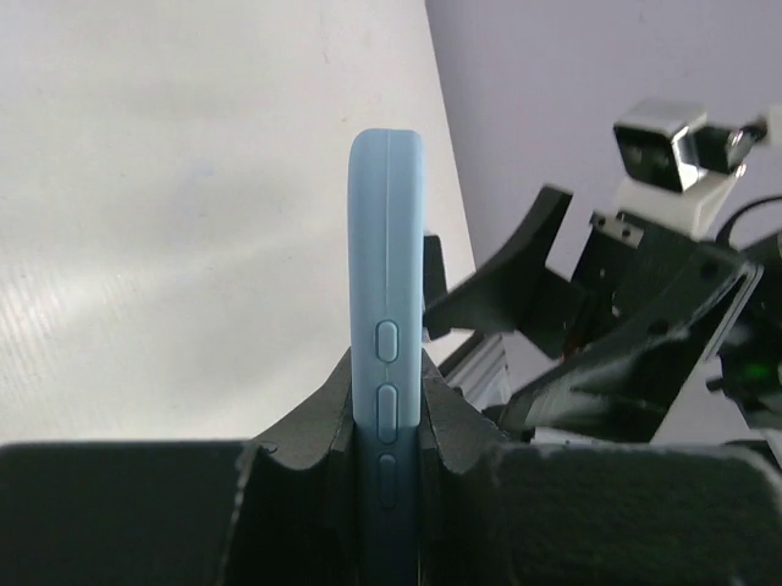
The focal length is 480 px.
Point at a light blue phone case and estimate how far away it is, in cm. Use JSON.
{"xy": [386, 158], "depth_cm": 8.1}
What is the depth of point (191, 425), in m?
0.36
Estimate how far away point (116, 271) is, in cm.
32.2
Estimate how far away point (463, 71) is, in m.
0.78
